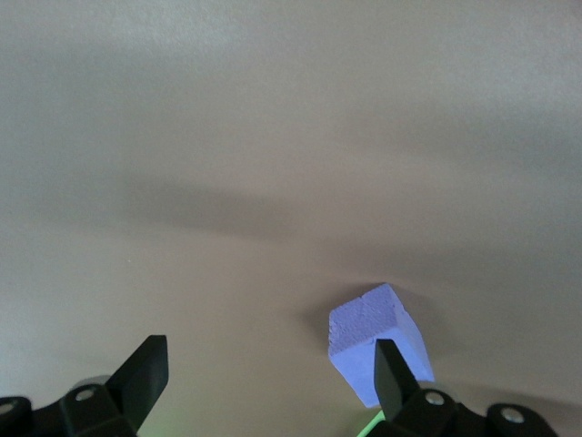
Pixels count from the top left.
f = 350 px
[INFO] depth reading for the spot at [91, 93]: 26 cm.
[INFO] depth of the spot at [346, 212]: 28 cm.
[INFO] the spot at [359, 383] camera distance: 27 cm.
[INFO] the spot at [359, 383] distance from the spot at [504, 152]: 20 cm.
